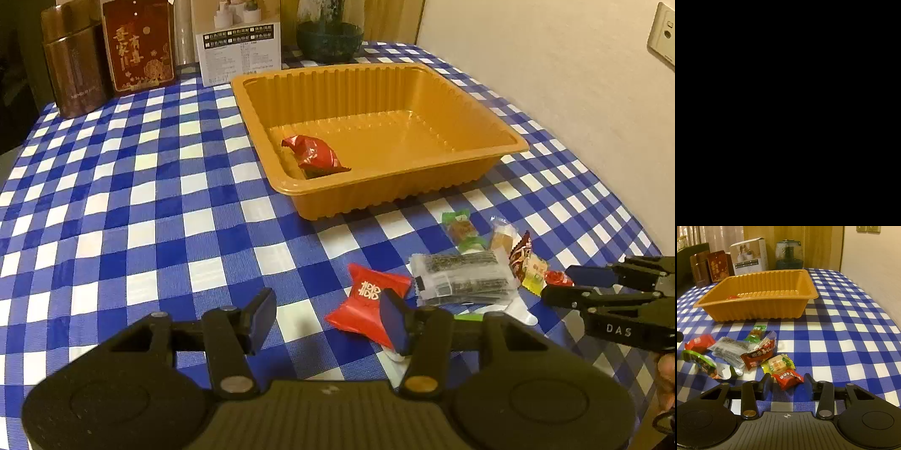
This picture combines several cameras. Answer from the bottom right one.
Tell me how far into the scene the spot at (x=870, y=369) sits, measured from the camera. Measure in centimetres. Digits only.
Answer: 17.5
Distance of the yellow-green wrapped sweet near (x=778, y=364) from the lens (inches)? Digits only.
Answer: 7.0
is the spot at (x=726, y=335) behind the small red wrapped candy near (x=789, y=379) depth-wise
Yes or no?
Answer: Yes
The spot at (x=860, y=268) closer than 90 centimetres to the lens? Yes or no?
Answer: Yes
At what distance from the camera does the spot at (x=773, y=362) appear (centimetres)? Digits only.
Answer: 18.1
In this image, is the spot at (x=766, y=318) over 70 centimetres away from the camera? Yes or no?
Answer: No
